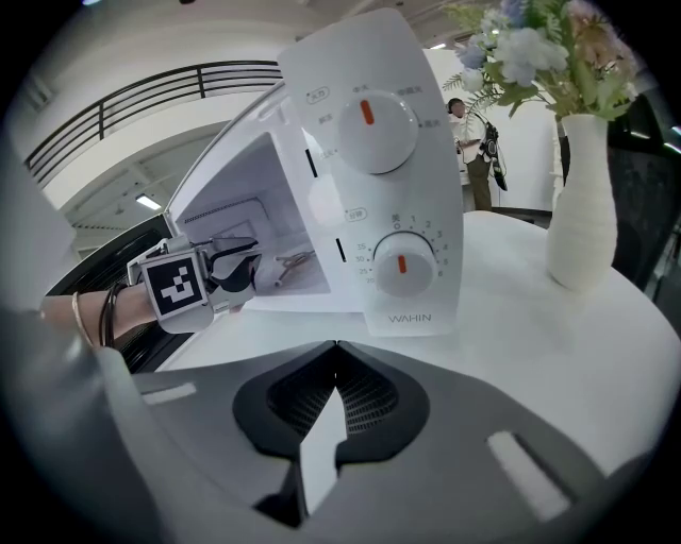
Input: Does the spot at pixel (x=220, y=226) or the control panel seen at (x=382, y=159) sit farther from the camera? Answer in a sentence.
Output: Between the spot at pixel (x=220, y=226) and the control panel seen at (x=382, y=159), the object deeper in the scene is the spot at pixel (x=220, y=226).
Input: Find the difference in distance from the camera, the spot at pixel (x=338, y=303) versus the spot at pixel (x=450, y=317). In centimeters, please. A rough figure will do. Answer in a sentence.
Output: From the viewpoint, the spot at pixel (x=338, y=303) is farther than the spot at pixel (x=450, y=317) by approximately 7 cm.
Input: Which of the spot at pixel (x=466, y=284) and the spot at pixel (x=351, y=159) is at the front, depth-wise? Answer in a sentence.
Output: When the spot at pixel (x=466, y=284) and the spot at pixel (x=351, y=159) are compared by distance to the camera, the closer is the spot at pixel (x=351, y=159).
